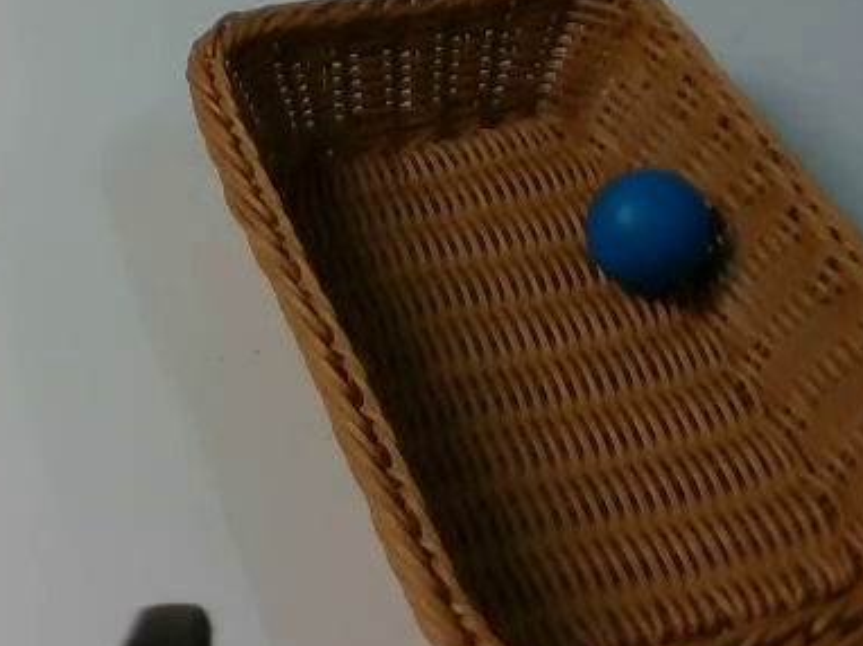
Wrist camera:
Q1. 10 cm: is the small blue ball at (647, 222) wider than that? (Y/N)
A1. N

Q2. Estimate the distance from the camera to the small blue ball at (647, 222). (in centimetres)
A2. 49.9 cm

